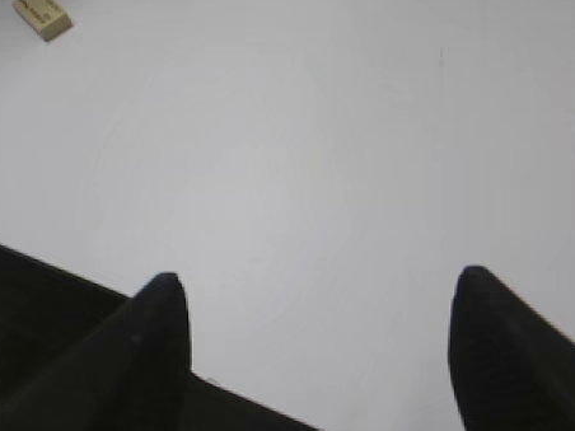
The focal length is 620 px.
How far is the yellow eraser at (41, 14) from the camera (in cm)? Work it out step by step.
Physical size ≈ 2.0 cm
Endpoints: (31, 25), (54, 3)
Apparent size = √((54 − 31)² + (25 − 3)²) = 32 px
Distance = focal length × physical size ÷ apparent size = 620 × 2.0 ÷ 32 = 38.8 cm
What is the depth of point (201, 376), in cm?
31.3
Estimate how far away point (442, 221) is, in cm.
34.9
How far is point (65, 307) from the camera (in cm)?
103.9
